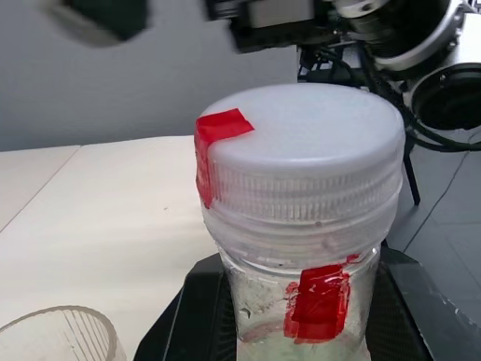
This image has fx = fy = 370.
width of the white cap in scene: 33 millimetres
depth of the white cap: 56 millimetres
